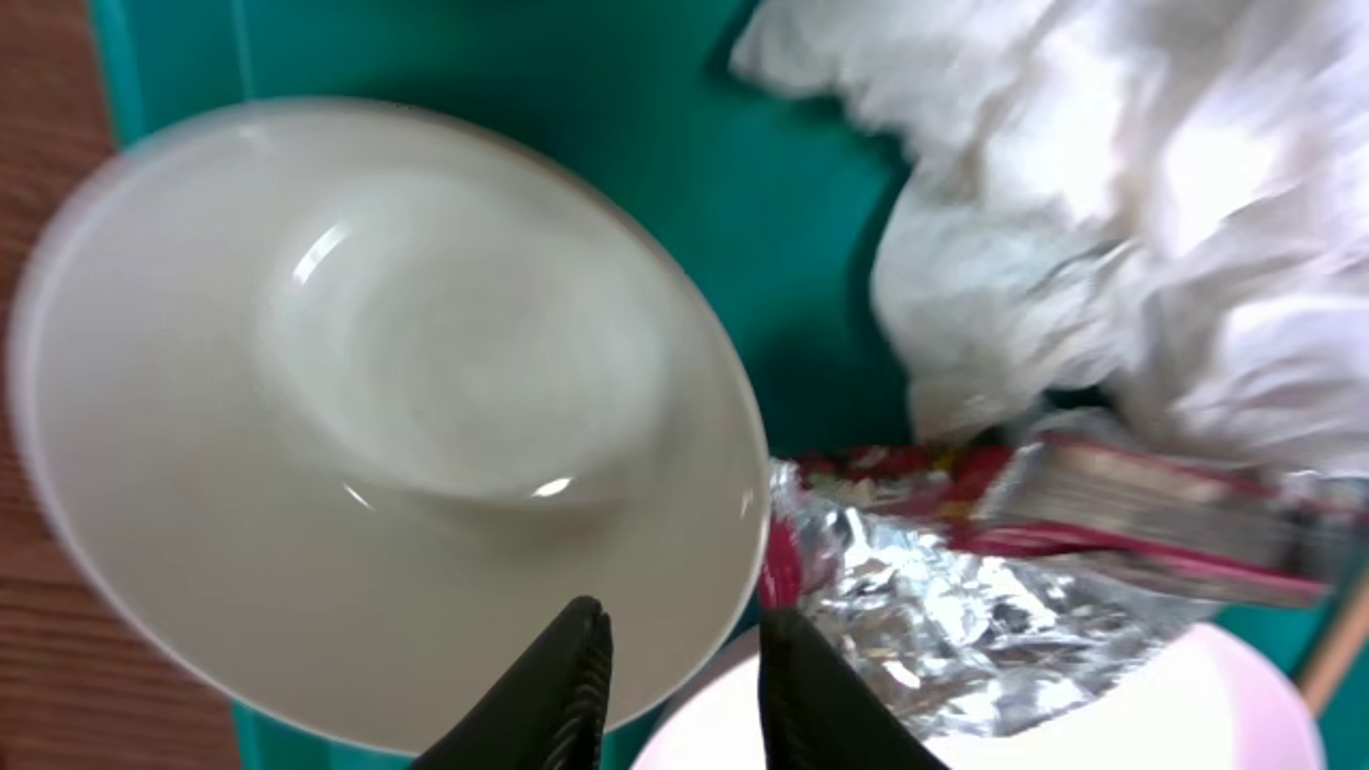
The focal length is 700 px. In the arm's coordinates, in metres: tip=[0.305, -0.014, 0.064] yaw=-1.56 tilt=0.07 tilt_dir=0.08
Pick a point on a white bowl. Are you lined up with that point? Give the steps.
White bowl: at (388, 424)
Where the gripper would land: (682, 487)
Offset right in the image ≈ -0.063 m
Offset up in the image ≈ 0.003 m
Image right, in the arm's axes = (cos(yaw), sin(yaw)) = (cos(-1.56), sin(-1.56)) = (0.011, -1.000)
Image up, in the arm's axes = (-sin(yaw), cos(yaw)) = (1.000, 0.011)
Move = offset right × image right + offset up × image up = -0.063 × (0.011, -1.000) + 0.003 × (1.000, 0.011) = (0.002, 0.063) m
New position = tip + move = (0.305, -0.014) + (0.002, 0.063) = (0.307, 0.049) m
Distance to move = √(0.002² + 0.063²) = 0.063 m
Lined up (within 0.02 m)? 0.063 ≥ 0.02, so no
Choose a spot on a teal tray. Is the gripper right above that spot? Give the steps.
Teal tray: at (754, 182)
Where the gripper would land: (682, 487)
Offset right in the image ≈ 0.014 m
Offset up in the image ≈ 0.053 m
Image right, in the arm's axes = (cos(yaw), sin(yaw)) = (cos(-1.56), sin(-1.56)) = (0.011, -1.000)
Image up, in the arm's axes = (-sin(yaw), cos(yaw)) = (1.000, 0.011)
Move = offset right × image right + offset up × image up = 0.014 × (0.011, -1.000) + 0.053 × (1.000, 0.011) = (0.053, -0.013) m
New position = tip + move = (0.305, -0.014) + (0.053, -0.013) = (0.358, -0.027) m
Distance to move = √(0.053² + (-0.013)²) = 0.055 m
Lined up (within 0.02 m)? 0.055 ≥ 0.02, so no
